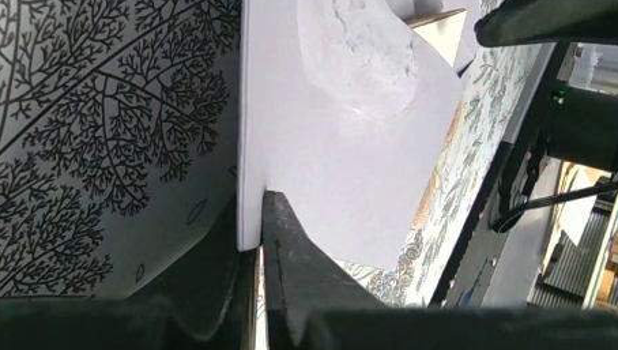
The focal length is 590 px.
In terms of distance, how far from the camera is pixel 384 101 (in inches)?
8.26

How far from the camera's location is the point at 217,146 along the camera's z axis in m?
0.14

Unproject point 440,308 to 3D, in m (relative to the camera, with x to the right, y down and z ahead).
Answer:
(0.008, 0.008, 0.035)

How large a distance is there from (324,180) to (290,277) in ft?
0.33

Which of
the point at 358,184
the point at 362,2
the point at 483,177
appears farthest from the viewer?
the point at 483,177

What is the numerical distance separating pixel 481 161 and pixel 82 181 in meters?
0.32

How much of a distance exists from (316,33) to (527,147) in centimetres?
35.8

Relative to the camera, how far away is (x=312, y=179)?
7.14 inches

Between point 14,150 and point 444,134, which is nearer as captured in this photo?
point 14,150

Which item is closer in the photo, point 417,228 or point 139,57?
point 139,57

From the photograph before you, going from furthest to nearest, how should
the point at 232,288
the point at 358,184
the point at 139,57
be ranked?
the point at 358,184 → the point at 139,57 → the point at 232,288

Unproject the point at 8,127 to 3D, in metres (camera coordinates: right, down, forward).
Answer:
(-0.047, -0.007, 0.087)

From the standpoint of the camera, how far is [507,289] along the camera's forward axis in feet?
2.15

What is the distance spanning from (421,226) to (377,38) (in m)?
0.14

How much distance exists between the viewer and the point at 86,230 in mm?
108

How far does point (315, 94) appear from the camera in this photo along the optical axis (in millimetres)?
167

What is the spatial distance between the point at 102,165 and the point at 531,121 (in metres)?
0.43

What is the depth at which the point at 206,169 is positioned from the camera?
135 millimetres

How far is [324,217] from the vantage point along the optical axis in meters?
0.20

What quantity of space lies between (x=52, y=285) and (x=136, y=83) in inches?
1.58

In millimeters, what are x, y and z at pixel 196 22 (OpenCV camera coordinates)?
(-23, -31, 117)

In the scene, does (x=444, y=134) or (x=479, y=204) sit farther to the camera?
(x=479, y=204)

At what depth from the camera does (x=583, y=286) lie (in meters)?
4.01
